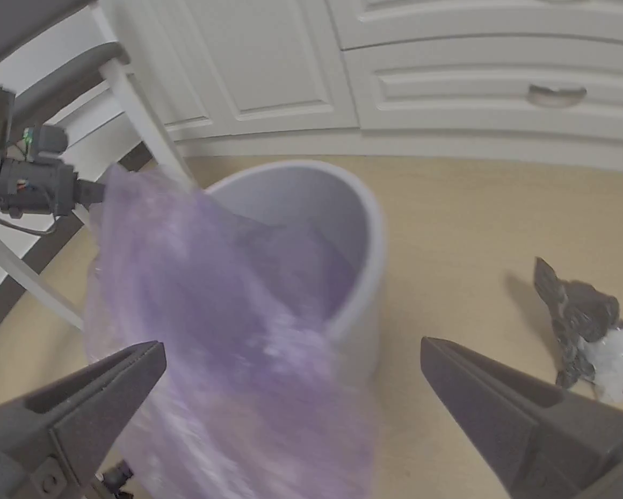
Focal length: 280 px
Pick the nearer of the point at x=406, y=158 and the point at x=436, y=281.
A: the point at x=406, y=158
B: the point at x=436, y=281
B
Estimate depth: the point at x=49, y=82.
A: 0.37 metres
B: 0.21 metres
B
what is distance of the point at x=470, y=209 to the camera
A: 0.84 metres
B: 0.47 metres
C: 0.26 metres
B
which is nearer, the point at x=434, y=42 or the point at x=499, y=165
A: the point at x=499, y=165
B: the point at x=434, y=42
B
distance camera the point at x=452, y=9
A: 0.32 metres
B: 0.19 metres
A
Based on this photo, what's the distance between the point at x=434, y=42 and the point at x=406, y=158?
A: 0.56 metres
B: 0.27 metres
B
